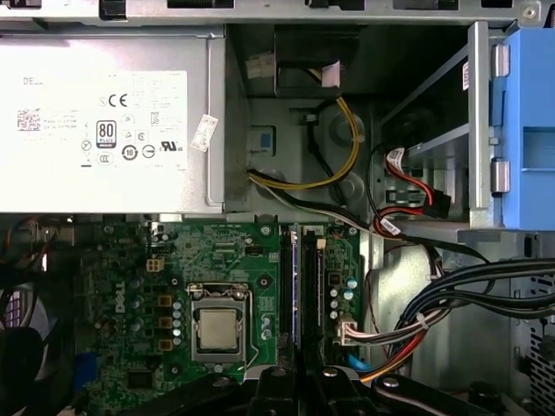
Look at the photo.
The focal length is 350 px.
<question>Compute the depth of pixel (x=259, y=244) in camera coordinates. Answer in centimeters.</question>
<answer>29.1 cm</answer>
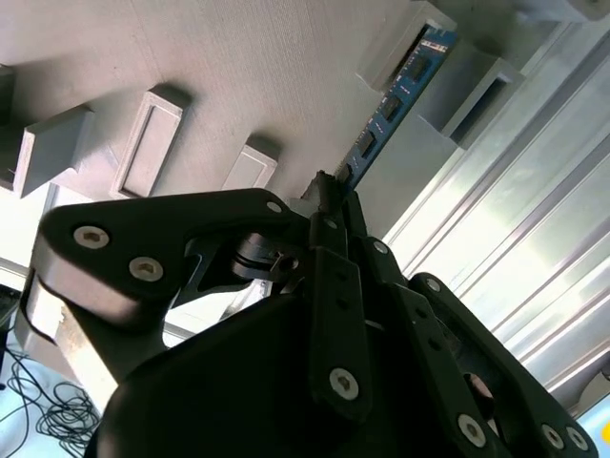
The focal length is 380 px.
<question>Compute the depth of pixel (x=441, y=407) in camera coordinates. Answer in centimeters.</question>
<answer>6.9 cm</answer>
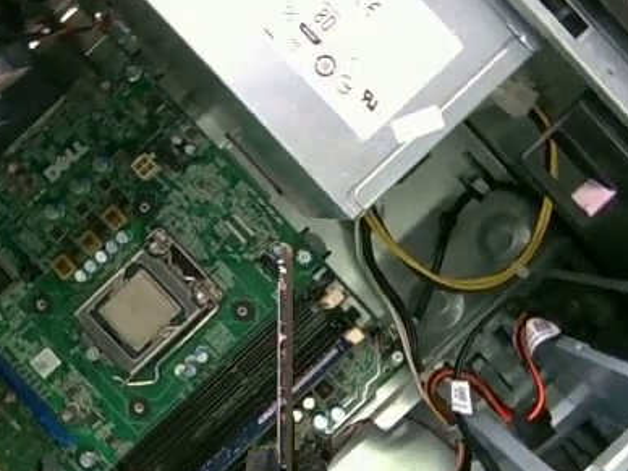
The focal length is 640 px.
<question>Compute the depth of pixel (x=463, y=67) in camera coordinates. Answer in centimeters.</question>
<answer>20.2 cm</answer>
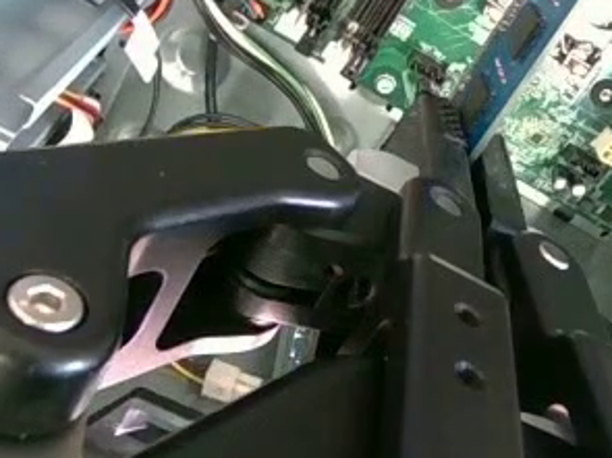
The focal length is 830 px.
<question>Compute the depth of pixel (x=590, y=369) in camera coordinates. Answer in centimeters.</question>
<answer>9.6 cm</answer>
